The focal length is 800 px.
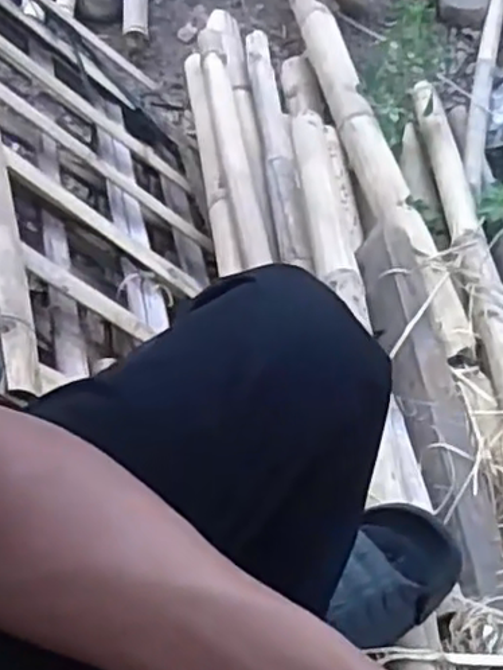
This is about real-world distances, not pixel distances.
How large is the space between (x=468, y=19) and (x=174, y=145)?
2.271ft

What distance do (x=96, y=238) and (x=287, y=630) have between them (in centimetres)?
76.1

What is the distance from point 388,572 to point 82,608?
1.371 ft

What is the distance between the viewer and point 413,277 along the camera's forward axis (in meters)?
1.029

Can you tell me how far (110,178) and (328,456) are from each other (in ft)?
2.599

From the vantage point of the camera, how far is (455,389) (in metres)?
0.931

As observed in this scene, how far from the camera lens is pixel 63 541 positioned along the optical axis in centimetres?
32.7

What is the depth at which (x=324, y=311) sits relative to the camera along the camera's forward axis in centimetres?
41.4

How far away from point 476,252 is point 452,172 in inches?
8.03

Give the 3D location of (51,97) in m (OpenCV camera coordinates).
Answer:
(-0.275, -0.333, 1.158)

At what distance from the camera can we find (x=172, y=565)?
0.329 m

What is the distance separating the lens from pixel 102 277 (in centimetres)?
103.6

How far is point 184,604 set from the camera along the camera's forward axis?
1.054 ft

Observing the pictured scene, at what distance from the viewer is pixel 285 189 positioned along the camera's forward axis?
3.946 ft

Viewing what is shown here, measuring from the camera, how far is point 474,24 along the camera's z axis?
61.96 inches

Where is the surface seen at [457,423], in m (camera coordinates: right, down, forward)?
(0.240, 0.102, 0.908)

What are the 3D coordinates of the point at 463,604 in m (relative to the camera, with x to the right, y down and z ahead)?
(0.195, 0.247, 0.723)
